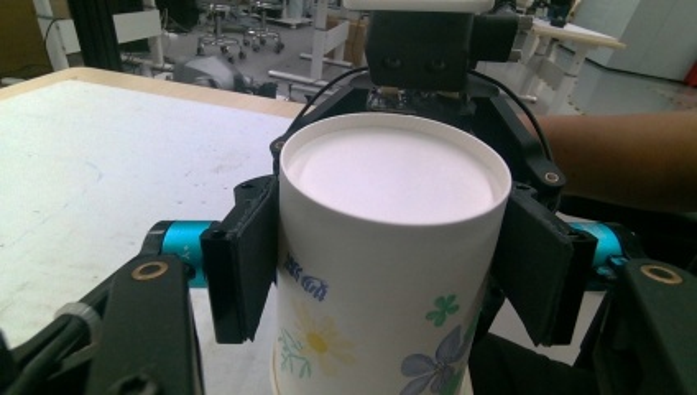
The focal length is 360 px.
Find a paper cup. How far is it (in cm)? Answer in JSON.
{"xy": [395, 185], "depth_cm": 8.4}
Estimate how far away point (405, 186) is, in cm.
8.4
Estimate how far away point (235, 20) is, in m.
3.910
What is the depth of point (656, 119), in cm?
27.3
